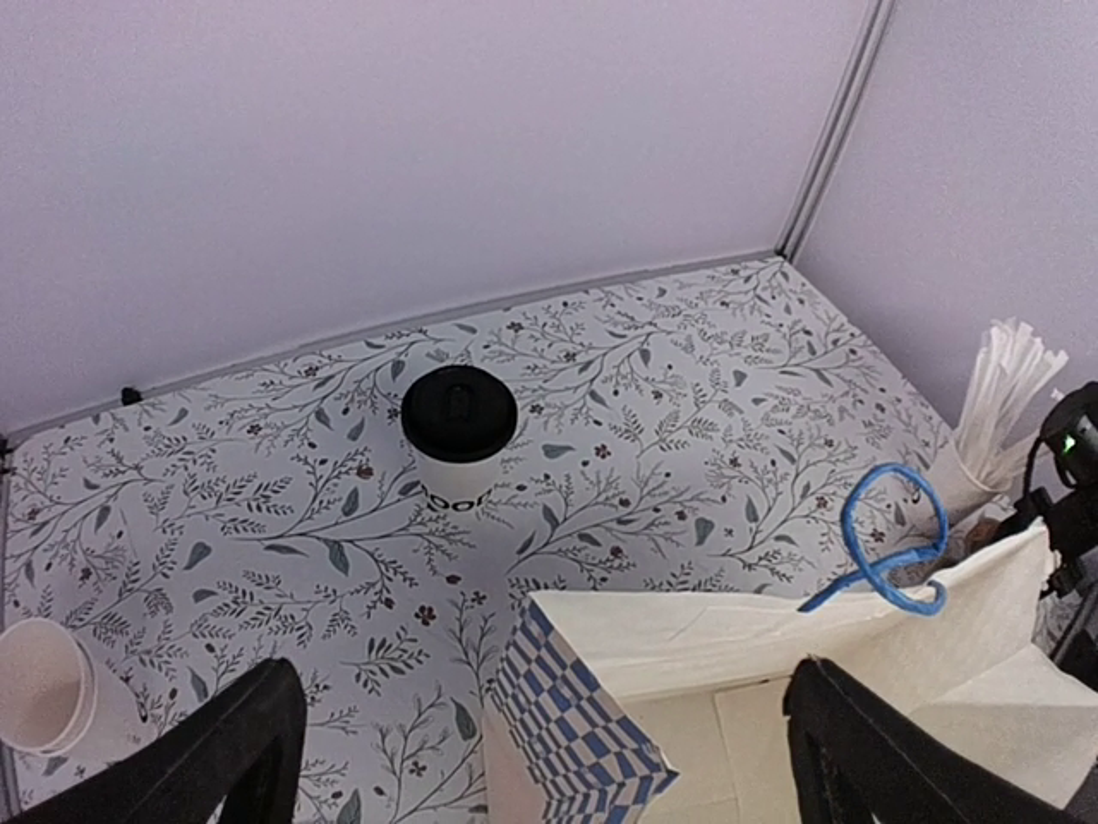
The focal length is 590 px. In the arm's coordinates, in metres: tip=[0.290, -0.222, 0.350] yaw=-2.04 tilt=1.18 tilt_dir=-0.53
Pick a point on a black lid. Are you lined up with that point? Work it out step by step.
Black lid: pixel (458, 412)
Spot straight below the gripper: (471, 799)
Error right in the image ~ -0.030 m
Error up in the image ~ 0.257 m
Image right, in the arm's axes = (cos(yaw), sin(yaw)) = (cos(-2.04), sin(-2.04)) = (-0.452, -0.892)
Image up, in the arm's axes = (-sin(yaw), cos(yaw)) = (0.892, -0.452)
Move = error right * image right + error up * image up = -0.030 * (-0.452, -0.892) + 0.257 * (0.892, -0.452) = (0.243, -0.089) m
Target = tip + move = (0.290, -0.222) + (0.243, -0.089) = (0.533, -0.311) m
Distance to move = sqrt(0.243**2 + (-0.089)**2) = 0.259 m
Lined up (within 0.02 m)? 0.259 >= 0.02, so no
